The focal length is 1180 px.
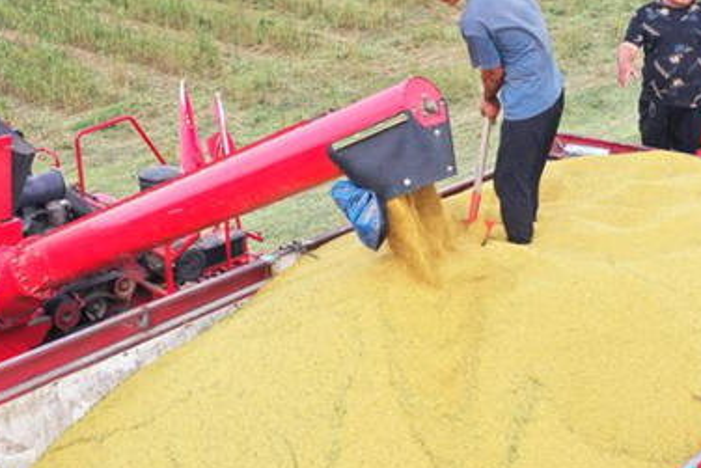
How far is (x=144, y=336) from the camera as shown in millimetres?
4178

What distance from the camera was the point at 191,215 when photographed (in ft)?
13.5

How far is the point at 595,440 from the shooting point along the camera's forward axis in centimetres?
341

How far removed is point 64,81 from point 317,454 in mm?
11020

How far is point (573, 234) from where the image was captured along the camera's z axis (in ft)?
14.8

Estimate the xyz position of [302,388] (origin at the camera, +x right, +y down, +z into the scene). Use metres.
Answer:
(-0.14, 0.46, 3.60)

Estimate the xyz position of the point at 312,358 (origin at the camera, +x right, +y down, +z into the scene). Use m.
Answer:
(-0.12, 0.38, 3.70)

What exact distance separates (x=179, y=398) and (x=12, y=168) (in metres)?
2.13

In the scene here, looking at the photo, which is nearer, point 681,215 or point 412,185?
point 412,185

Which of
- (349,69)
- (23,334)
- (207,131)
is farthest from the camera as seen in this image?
(349,69)

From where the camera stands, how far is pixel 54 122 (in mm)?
12808

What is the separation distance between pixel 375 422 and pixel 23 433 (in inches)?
47.3

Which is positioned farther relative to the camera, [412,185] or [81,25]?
[81,25]

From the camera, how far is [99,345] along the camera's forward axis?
13.7 feet

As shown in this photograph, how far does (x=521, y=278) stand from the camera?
3.95 m

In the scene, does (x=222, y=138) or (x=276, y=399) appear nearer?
(x=276, y=399)

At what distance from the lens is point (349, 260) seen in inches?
173

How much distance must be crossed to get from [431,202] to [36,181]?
3086 millimetres

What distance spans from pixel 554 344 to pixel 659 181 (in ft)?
5.00

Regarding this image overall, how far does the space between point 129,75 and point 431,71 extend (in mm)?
3603

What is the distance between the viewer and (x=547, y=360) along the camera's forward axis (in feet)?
11.9

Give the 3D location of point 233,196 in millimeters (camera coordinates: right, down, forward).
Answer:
(-394, -129, 4055)

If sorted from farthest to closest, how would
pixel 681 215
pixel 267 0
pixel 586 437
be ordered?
pixel 267 0
pixel 681 215
pixel 586 437
